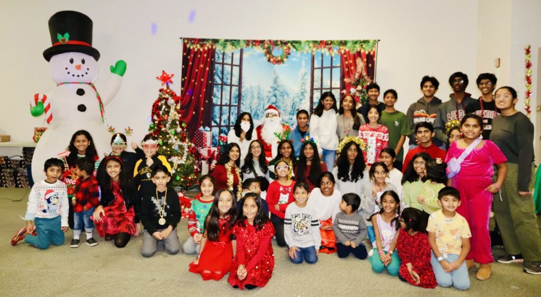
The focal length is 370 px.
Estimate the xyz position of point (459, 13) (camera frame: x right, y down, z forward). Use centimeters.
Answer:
(354, -253, 691)

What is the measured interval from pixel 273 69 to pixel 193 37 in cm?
172

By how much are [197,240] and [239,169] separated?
4.76ft

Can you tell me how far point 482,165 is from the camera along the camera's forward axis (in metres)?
3.25

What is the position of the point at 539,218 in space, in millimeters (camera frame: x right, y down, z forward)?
(3623, 948, 4984)

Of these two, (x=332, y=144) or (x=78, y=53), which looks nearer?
(x=332, y=144)

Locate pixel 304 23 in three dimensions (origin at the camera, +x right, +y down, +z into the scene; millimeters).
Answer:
(662, -2434, 7184)

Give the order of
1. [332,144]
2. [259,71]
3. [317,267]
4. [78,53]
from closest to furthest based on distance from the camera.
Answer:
1. [317,267]
2. [332,144]
3. [78,53]
4. [259,71]

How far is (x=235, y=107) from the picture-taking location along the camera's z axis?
7.29 m

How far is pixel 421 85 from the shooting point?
4914mm

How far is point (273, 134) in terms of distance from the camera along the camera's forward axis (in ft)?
17.9

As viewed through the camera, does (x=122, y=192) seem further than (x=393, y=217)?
Yes

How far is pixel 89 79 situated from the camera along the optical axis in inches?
237

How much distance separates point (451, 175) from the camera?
3.38 m

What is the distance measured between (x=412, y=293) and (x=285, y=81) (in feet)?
16.6

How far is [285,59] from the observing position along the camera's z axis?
7.18 metres

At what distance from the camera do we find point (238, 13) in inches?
288

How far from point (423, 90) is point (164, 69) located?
494cm

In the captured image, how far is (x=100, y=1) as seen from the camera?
293 inches

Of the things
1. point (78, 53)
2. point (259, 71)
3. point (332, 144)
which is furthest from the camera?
point (259, 71)

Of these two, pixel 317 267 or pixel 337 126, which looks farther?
pixel 337 126

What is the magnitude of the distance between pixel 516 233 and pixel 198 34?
6.22m

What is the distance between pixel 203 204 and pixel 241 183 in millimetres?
1078
